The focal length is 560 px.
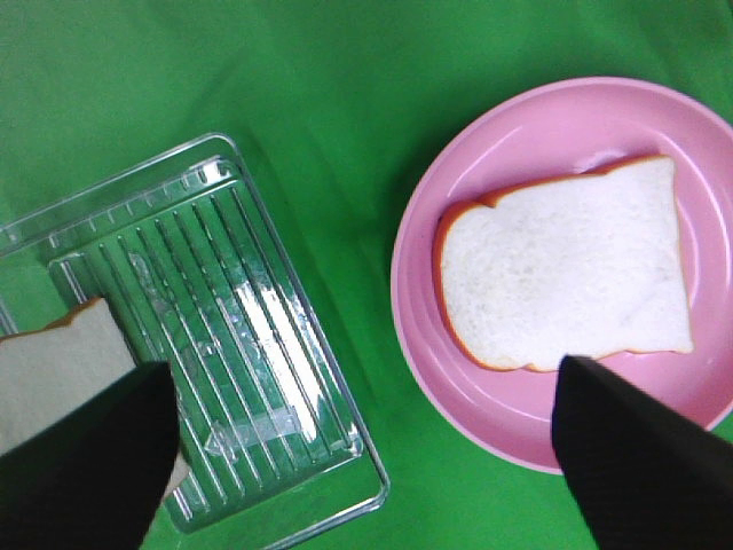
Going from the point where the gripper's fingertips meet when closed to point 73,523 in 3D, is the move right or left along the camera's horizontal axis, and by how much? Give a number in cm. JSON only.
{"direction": "left", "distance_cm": 4.0}

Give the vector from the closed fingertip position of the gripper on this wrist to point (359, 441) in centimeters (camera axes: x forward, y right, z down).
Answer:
(20.8, -0.3, 7.9)

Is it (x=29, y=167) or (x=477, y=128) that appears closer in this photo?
(x=477, y=128)

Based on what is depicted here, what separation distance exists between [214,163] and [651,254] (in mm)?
242

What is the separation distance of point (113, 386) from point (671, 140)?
1.006ft

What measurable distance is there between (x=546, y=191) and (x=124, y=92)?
0.234 m

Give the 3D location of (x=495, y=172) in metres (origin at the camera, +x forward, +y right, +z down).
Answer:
(0.311, 0.072, -0.043)

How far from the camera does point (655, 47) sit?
1.054ft

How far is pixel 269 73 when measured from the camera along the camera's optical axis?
12.28 inches

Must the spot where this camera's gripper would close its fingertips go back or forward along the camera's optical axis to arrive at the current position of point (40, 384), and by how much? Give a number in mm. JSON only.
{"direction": "forward", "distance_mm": 119}

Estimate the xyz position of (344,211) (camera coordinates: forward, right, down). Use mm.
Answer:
(320, -11, -22)

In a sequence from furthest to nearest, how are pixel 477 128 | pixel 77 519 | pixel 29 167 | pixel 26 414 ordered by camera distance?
pixel 29 167, pixel 477 128, pixel 26 414, pixel 77 519

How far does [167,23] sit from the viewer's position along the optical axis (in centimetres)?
30.7

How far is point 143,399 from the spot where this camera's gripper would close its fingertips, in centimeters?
4.4

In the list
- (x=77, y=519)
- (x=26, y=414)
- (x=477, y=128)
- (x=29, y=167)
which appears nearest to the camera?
(x=77, y=519)

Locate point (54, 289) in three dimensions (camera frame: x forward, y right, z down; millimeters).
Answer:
(316, -171, 22)

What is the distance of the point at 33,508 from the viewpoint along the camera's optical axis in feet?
0.229

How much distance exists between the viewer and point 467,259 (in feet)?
0.987

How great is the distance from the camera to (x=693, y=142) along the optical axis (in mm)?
305

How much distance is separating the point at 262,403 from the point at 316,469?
0.163ft

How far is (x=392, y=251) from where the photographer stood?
323 mm

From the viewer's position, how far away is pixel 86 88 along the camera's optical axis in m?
0.308

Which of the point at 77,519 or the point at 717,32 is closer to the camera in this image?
the point at 77,519

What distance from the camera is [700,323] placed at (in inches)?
12.79

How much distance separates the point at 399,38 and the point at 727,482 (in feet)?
0.932

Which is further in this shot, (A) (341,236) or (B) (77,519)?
(A) (341,236)

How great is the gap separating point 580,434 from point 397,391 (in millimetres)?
227
